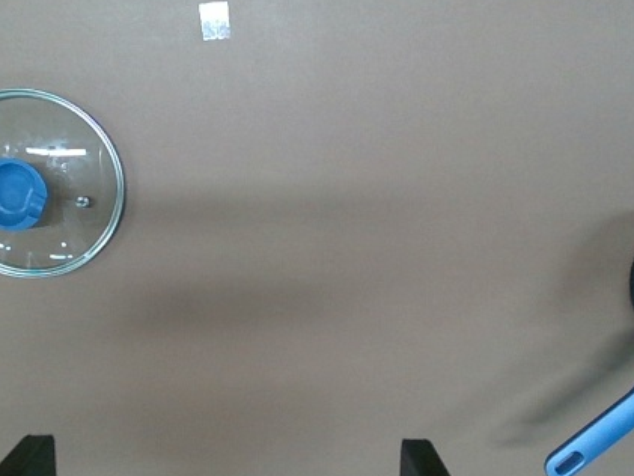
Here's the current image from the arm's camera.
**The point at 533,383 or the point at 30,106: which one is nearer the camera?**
the point at 30,106

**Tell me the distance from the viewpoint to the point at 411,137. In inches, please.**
22 inches

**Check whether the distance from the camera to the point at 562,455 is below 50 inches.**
yes

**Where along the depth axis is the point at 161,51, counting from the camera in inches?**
20 inches

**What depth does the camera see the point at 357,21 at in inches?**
21 inches

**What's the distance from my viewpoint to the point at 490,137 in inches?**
22 inches

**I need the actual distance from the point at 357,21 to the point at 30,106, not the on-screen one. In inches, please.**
12 inches

